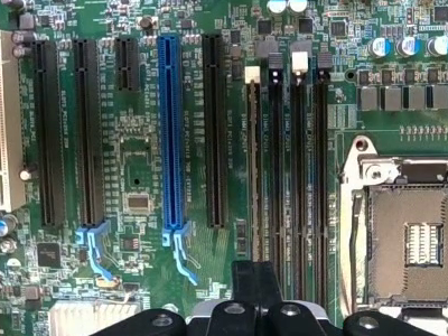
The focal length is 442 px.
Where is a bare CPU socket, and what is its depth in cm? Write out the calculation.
Pixel: (423, 232)
Edge pixels: (424, 186), (424, 305)
Size in the image = 305 - 186 = 119 px
True size ≈ 5.7 cm
Depth = focal length · true size / size in the image = 442 · 5.7 / 119 = 21.2 cm
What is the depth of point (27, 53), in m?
0.208
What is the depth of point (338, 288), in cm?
20.9
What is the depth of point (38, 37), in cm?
21.6
